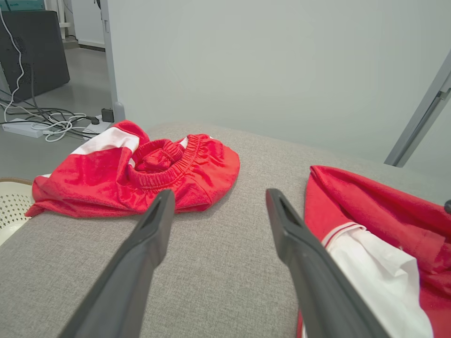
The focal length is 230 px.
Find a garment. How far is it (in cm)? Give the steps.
Pixel: (109, 179)
Endpoints: (54, 170), (239, 166)
Apparent size = sqrt((239 - 54)^2 + (170 - 166)^2) = 185 px
True size: about 22.2 cm
Distance = focal length * true size / apparent size = 230 * 22.2 / 185 = 27.6 cm
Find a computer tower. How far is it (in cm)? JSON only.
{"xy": [32, 25], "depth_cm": 123.2}
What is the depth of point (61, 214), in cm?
25.6
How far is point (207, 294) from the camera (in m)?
0.197
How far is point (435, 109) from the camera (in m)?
0.607
